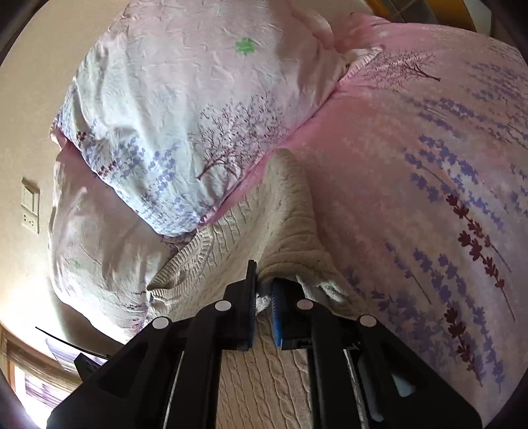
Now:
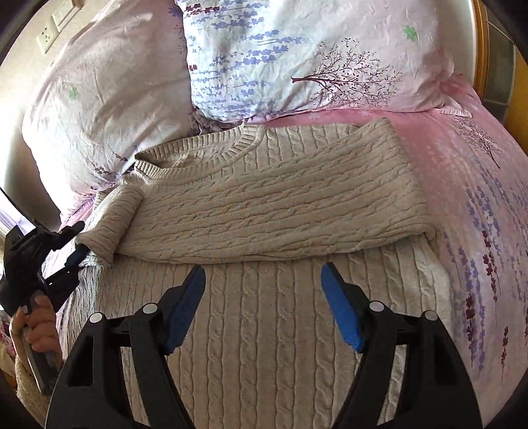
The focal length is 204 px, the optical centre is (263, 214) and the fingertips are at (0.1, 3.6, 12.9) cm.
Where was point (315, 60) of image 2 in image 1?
[198, 151]
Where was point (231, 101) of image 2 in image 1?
[176, 220]
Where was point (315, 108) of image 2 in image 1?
[238, 179]
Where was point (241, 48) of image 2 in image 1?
[150, 180]
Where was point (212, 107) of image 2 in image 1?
[170, 230]
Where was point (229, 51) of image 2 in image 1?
[146, 188]
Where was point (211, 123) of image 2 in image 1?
[182, 237]
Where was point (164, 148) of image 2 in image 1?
[163, 274]
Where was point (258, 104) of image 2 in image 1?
[194, 210]
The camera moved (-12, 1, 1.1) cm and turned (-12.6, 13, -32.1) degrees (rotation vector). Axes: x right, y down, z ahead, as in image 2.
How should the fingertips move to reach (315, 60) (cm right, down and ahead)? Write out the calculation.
In image 1: (198, 151)
Lens distortion: too large to triangulate
Depth by eye ≈ 18.1 cm
Right of the camera ≈ 6.1 cm
Down from the camera ≈ -17.9 cm
Offset = (right, down, depth) - fingertips = (6.1, -17.9, 18.1) - (0.1, 3.6, 12.9) = (6.0, -21.5, 5.2) cm
Is that point where the fingertips would close? no
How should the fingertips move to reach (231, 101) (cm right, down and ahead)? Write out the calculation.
In image 1: (176, 220)
Lens distortion: noticeable, but triangulation still works here
Corrected for the turn = (176, 220) rotated by (12.6, -13, 32.1) degrees = (137, 104)
Parallax in x = 137 - 231 = -94 px
Pixels from centre = 137 - 263 = -126 px
Depth = (focal length * move right - pixels from centre * move ahead) / parallax = (204 * (-12) - (-126) * 1.1) / (-94) = (-2448 - (-138.6)) / (-94) = -2309.4 / (-94) = 24.6 cm
Right of the camera ≈ -4.4 cm
Down from the camera ≈ -15.5 cm
Offset = (right, down, depth) - fingertips = (-4.4, -15.5, 24.6) - (0.1, 3.6, 12.9) = (-4.5, -19.1, 11.7) cm
Is that point where the fingertips would close? no
